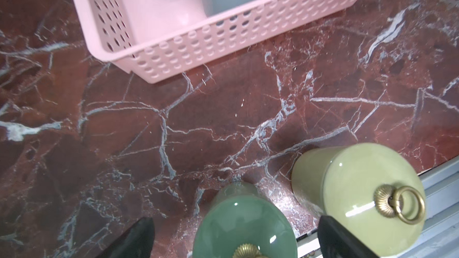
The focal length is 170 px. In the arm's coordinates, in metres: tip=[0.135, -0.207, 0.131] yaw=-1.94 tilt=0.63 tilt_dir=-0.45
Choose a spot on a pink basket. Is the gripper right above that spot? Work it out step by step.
Pink basket: at (129, 28)
Going straight down, the gripper lands at: (232, 203)
Error right in the picture ~ -0.137 m
Error up in the picture ~ 0.195 m
Picture right, in the arm's axes = (cos(yaw), sin(yaw)) = (cos(-1.94), sin(-1.94)) = (-0.361, -0.933)
Picture up, in the arm's axes = (-sin(yaw), cos(yaw)) = (0.933, -0.361)
Move = error right * picture right + error up * picture up = -0.137 * (-0.361, -0.933) + 0.195 * (0.933, -0.361) = (0.231, 0.057) m
Goal = tip + move = (0.135, -0.207) + (0.231, 0.057) = (0.366, -0.150) m
Length of the move = sqrt(0.231**2 + 0.057**2) = 0.238 m
Lined up (within 0.02 m)? 0.238 >= 0.02, so no
